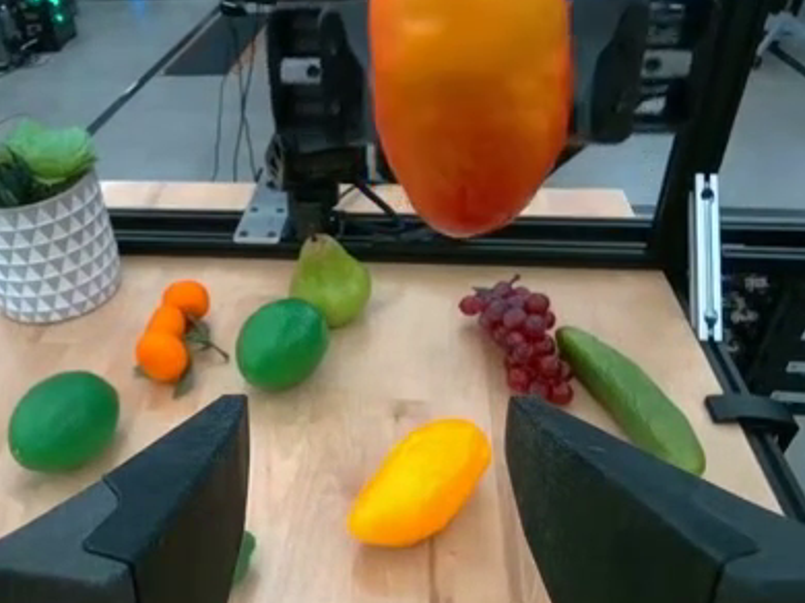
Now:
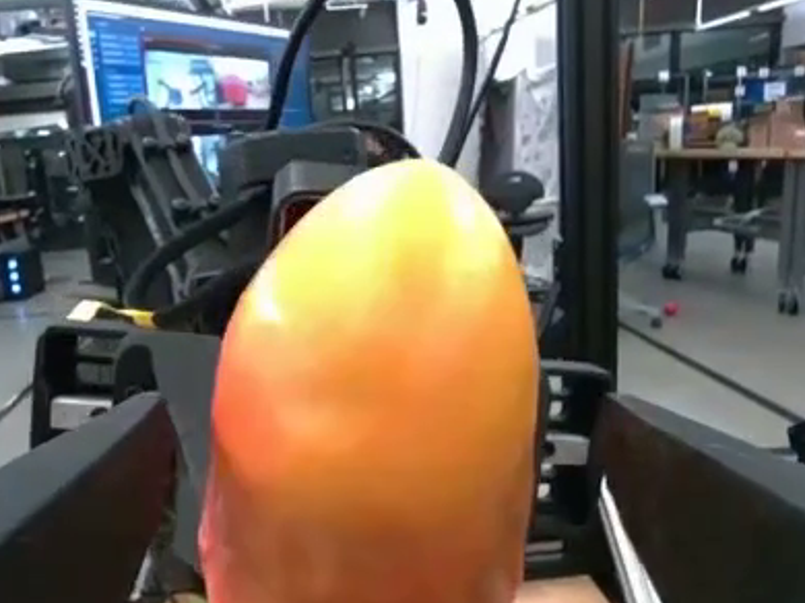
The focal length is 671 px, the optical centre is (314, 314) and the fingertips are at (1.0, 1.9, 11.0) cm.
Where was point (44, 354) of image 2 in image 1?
[271, 26]
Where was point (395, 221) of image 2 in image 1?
out of view
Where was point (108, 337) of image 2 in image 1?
[311, 12]
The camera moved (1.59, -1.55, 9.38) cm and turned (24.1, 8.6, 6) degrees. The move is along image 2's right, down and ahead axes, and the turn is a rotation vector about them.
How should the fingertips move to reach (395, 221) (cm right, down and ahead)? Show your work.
In image 1: out of view, so can't triangulate
Depth by eye ≈ 9.7 cm
Right of the camera = (x − centre x) × depth ÷ focal length = (395 − 314) × 9.7 ÷ 671 = 1.2 cm
Down from the camera = (y − centre y) × depth ÷ focal length = (221 − 314) × 9.7 ÷ 671 = -1.3 cm
From the fingertips = (right, down, depth) − fingertips = (1.2, -1.3, 9.7) − (1.0, 1.9, 11.0) = (0.2, -3.2, -1.3) cm
Is that point where the fingertips would close? no
